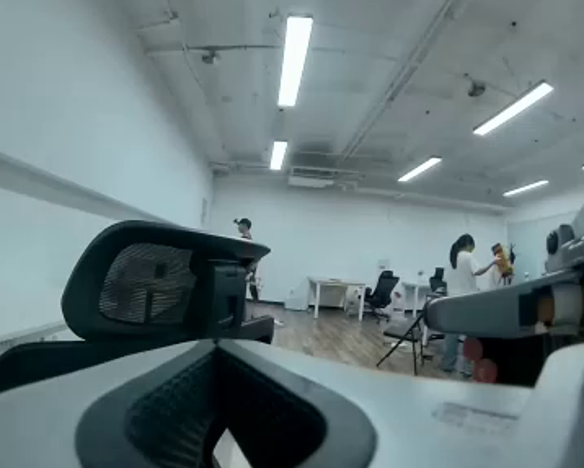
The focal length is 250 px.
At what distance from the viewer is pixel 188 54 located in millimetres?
1967

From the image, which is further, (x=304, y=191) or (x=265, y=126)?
(x=304, y=191)

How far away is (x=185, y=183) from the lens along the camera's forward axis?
3486 mm

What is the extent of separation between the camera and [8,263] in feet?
2.685

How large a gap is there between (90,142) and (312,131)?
3.383 metres

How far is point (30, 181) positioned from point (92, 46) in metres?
1.127

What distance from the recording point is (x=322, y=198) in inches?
221.17

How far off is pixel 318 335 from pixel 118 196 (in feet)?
11.289

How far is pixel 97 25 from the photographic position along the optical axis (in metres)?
1.081

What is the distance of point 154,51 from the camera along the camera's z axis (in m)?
1.843

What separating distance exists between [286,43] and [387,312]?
5307 mm

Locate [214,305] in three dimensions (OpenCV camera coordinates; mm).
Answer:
(-92, 91, 290)

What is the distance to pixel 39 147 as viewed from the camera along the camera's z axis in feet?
2.862

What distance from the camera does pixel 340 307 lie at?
224.46 inches

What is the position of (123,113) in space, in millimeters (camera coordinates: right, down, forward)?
(-1415, -1099, 1668)

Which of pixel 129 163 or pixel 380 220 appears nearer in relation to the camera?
pixel 129 163

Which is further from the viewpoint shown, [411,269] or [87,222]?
[411,269]
